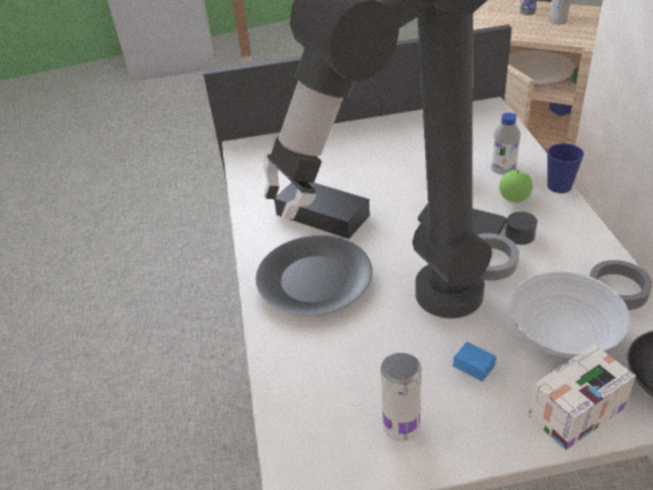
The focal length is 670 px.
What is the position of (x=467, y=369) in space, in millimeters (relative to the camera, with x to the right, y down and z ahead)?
(213, 188, 1007)

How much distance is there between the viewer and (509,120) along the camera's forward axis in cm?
133.2

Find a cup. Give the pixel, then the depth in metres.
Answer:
(560, 170), 1.297 metres

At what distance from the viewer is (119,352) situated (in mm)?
2144

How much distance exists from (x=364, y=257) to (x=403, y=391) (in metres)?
0.391

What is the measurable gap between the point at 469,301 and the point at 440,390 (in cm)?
16.6

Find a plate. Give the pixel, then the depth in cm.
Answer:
[313, 274], 120.6 cm

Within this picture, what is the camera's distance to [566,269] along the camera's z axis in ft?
3.844

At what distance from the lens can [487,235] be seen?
1220 millimetres

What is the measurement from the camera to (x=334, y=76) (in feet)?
2.462

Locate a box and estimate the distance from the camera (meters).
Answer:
(579,396), 0.879 meters

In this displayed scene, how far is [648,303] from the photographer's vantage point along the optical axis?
3.589ft

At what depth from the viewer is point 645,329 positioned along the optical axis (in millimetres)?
1054

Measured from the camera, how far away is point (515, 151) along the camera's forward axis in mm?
1370

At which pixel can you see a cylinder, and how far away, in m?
(521,227), 1.211 m

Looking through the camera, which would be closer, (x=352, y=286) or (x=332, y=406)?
(x=332, y=406)

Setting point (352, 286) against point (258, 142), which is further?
point (258, 142)

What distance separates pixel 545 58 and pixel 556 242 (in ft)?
3.467

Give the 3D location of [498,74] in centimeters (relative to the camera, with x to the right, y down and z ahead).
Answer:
(41.5, -41.2, 161.4)

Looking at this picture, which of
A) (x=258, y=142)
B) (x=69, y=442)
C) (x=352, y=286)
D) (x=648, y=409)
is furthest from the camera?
(x=69, y=442)

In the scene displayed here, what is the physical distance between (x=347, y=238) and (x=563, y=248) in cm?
39.9
